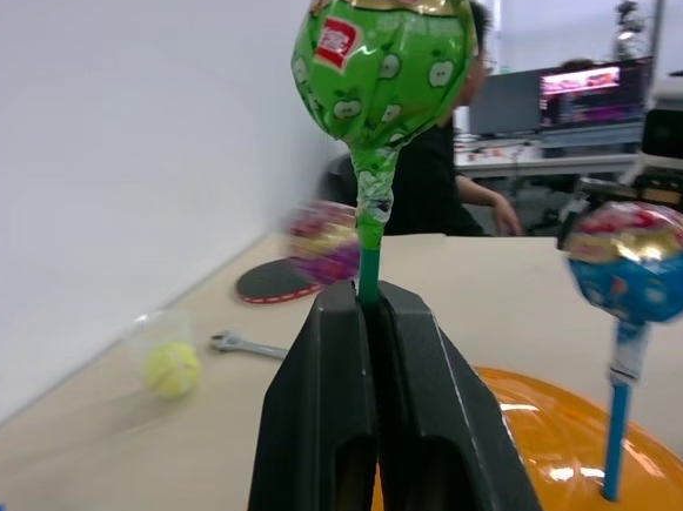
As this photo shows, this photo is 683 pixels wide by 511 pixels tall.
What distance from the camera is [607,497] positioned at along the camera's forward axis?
0.651 ft

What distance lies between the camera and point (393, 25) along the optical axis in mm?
85

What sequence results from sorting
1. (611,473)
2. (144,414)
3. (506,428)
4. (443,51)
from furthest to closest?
(144,414) → (611,473) → (443,51) → (506,428)

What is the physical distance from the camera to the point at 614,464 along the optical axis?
0.20 meters

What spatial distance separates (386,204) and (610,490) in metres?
0.19

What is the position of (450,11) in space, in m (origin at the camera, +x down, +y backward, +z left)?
(-0.047, -0.089, -0.021)

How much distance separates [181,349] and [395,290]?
46.1 cm

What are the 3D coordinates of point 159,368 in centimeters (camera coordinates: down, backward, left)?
(12.0, -48.4, 19.4)

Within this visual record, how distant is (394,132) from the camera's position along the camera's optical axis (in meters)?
0.09

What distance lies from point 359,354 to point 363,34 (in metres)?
0.06

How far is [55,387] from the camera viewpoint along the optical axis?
0.54 metres

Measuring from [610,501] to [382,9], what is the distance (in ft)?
0.74

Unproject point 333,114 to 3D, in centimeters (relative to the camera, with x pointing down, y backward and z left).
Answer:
(-2.8, -9.3, 0.2)

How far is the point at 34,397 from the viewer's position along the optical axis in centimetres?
50.7

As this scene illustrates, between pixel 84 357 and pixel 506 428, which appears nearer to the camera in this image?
pixel 506 428

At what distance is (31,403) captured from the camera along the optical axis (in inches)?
20.12

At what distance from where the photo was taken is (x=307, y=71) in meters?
0.10

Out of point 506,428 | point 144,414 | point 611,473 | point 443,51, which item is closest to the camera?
point 506,428

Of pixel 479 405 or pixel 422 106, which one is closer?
pixel 479 405

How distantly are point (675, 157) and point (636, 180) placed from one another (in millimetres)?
24

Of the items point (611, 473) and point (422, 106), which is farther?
point (611, 473)

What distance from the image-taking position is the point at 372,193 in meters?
0.10

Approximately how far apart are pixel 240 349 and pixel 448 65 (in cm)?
51.7
